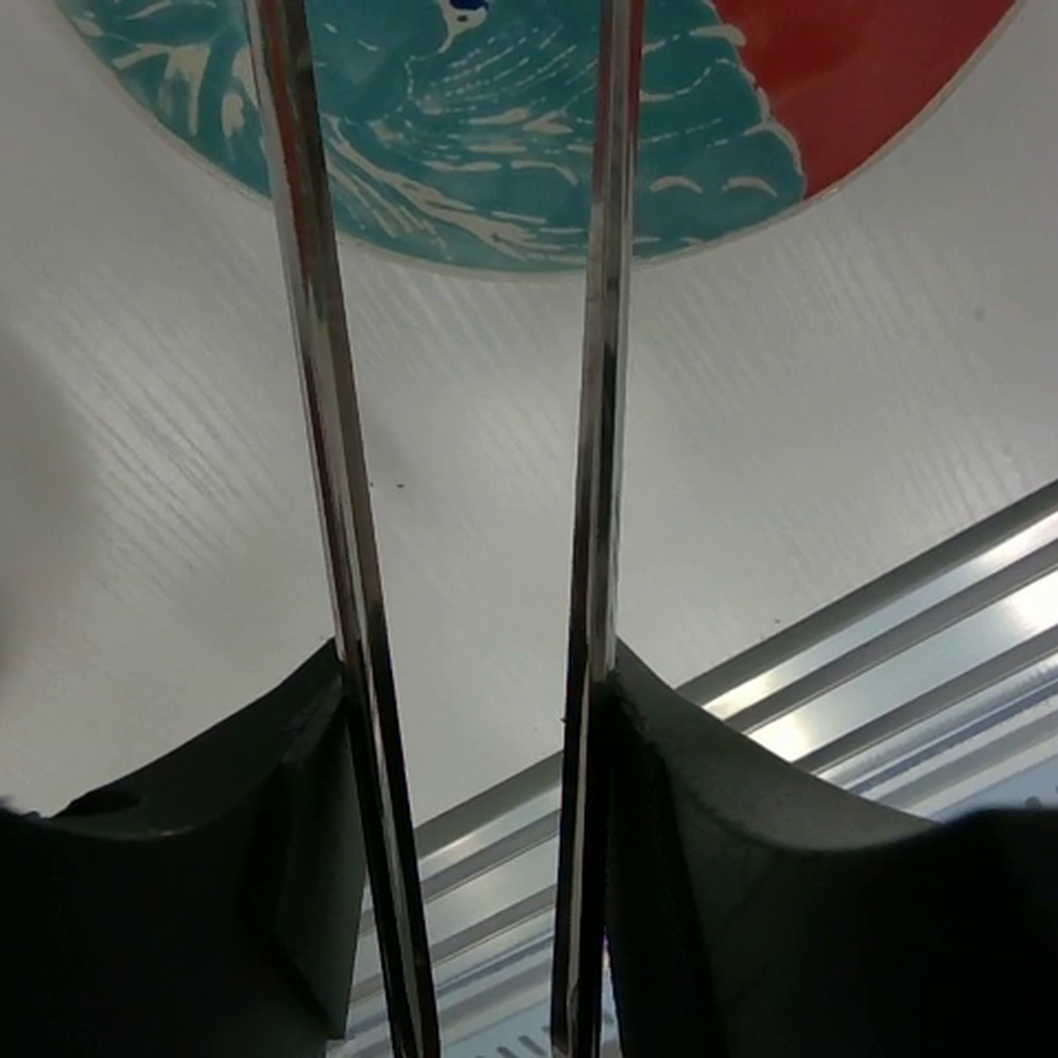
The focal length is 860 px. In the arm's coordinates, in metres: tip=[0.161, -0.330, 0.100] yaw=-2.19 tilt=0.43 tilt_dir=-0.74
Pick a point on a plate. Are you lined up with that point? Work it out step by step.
Plate: at (455, 100)
Going straight down, the gripper lands at: (460, 460)
Gap right in the picture ≈ 0.000 m
Gap up in the picture ≈ 0.086 m
Picture right, in the arm's axes = (cos(yaw), sin(yaw)) = (cos(-2.19), sin(-2.19)) = (-0.580, -0.814)
Picture up, in the arm's axes = (-sin(yaw), cos(yaw)) = (0.814, -0.580)
Move = gap right × picture right + gap up × picture up = 0.000 × (-0.580, -0.814) + 0.086 × (0.814, -0.580) = (0.070, -0.050) m
New position = tip + move = (0.161, -0.330) + (0.070, -0.050) = (0.231, -0.380) m
Distance to move = √(0.070² + (-0.050)²) = 0.086 m
Lined up (within 0.02 m)? 0.086 ≥ 0.02, so no
